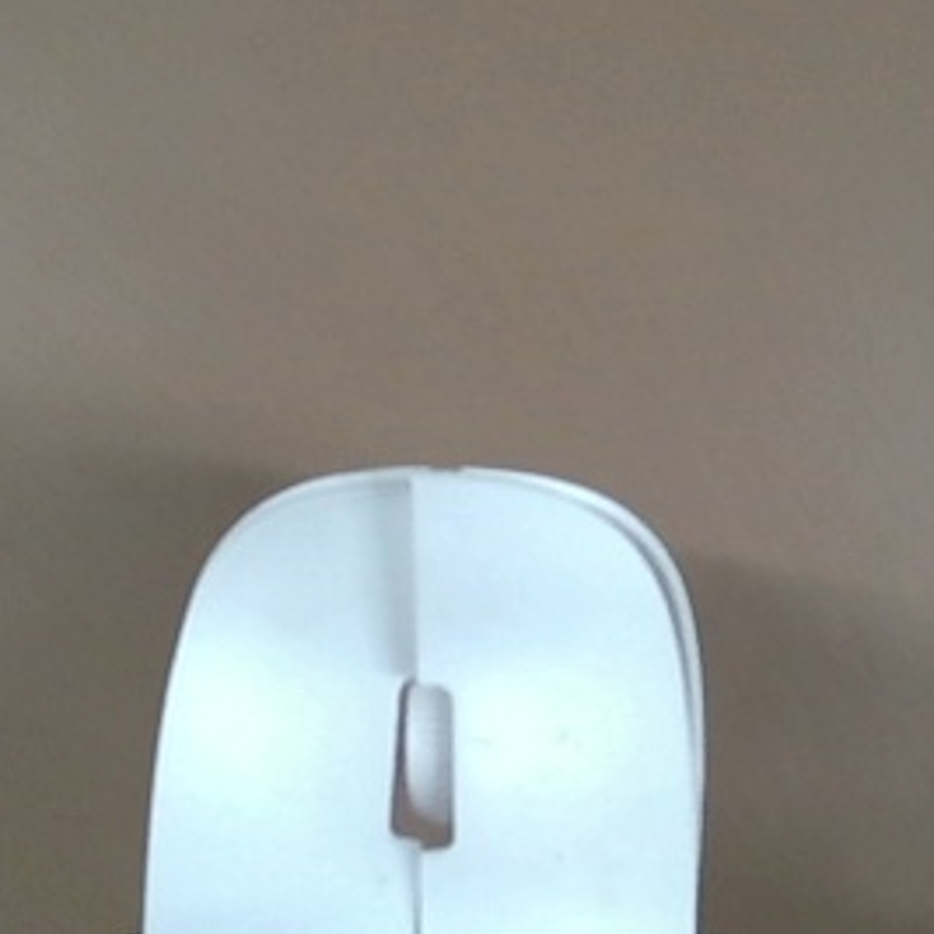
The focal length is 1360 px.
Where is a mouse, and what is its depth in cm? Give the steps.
Pixel: (425, 862)
Opposite edges: (145, 918), (694, 918)
Span in the image = 694 - 145 = 549 px
True span ≈ 5.3 cm
Depth = focal length × true span / span in the image = 1360 × 5.3 / 549 = 13.1 cm
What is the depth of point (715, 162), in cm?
20.2
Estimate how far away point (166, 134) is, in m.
0.203
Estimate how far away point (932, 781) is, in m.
0.205
